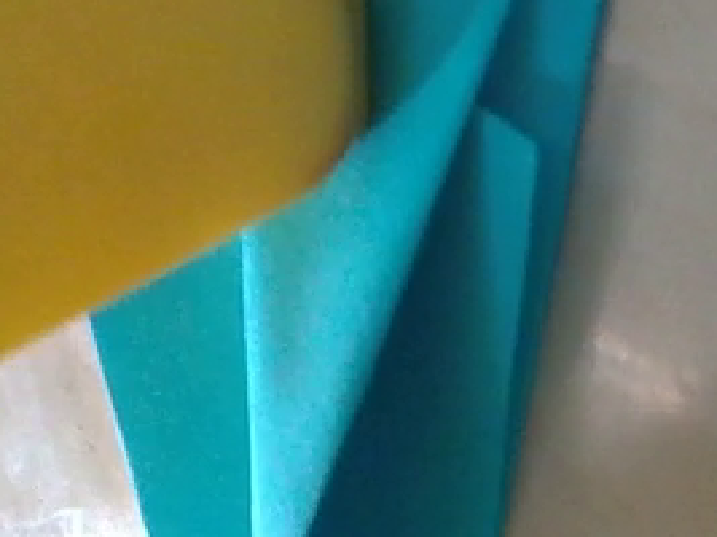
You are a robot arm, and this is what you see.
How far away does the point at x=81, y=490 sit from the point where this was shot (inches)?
Somewhere near 5.6 in.

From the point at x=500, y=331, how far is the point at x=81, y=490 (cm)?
It's about 8.6 cm.

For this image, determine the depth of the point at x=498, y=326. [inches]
Around 3.0 in.

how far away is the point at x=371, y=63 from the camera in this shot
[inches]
It's 3.1 in away.

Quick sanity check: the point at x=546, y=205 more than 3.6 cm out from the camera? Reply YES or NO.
YES.

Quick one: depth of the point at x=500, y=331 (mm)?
Depth: 75 mm.

